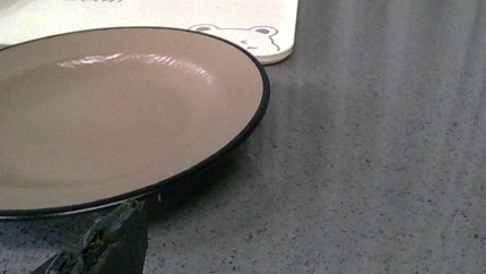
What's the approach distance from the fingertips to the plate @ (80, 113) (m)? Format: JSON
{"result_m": 0.206}
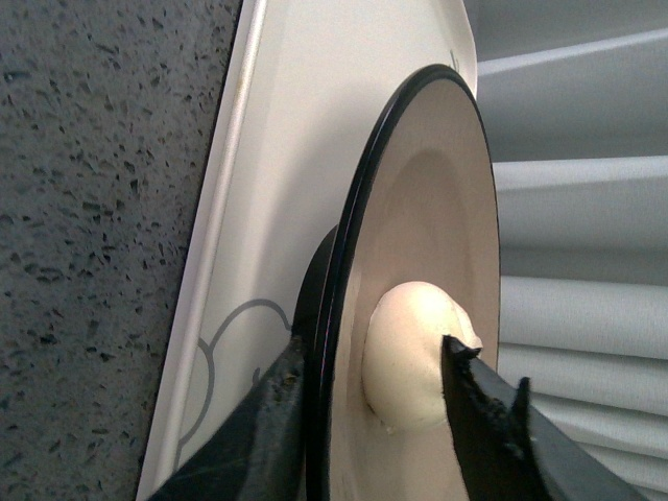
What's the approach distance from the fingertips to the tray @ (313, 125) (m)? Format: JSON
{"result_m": 0.095}
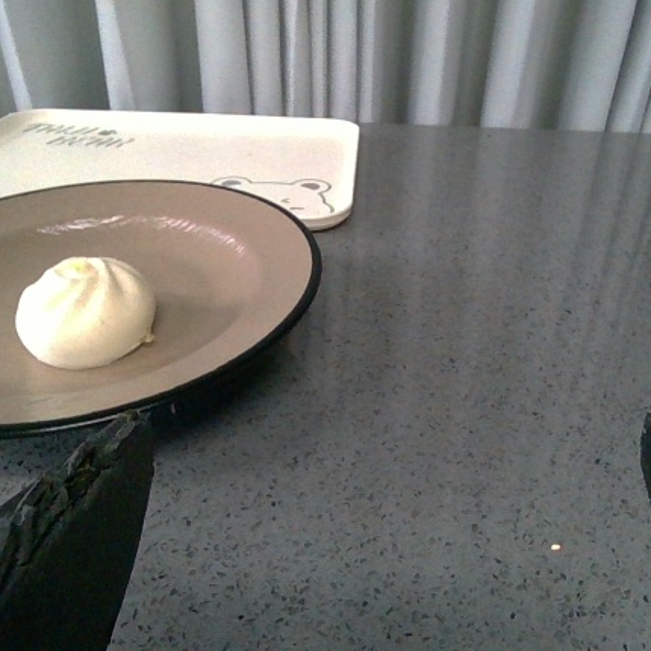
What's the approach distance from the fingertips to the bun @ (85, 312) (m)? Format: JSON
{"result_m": 0.136}
